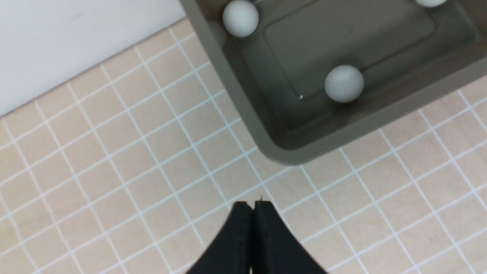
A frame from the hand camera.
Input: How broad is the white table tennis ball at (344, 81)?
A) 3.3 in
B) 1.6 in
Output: B)
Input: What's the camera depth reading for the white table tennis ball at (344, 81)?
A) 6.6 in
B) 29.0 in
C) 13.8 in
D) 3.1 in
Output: C)
